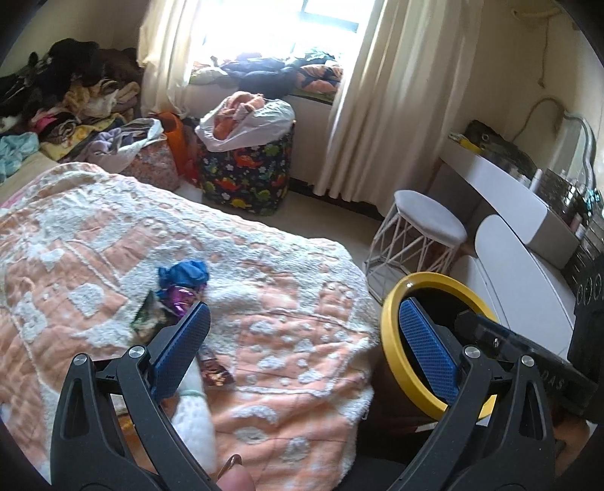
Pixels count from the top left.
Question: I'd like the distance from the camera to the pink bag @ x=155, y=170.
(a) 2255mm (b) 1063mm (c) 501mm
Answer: (b)

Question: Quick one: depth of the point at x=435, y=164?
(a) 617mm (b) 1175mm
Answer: (b)

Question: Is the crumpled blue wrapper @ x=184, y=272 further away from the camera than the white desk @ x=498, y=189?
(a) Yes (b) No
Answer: (b)

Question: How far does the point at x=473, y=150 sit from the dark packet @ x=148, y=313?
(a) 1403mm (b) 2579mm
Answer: (a)

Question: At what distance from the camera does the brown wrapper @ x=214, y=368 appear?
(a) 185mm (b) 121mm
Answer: (a)

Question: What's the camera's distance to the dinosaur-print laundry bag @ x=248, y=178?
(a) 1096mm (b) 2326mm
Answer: (a)

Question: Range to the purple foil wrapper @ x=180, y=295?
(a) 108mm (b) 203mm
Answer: (b)

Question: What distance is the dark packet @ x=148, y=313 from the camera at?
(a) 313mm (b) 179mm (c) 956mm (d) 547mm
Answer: (b)

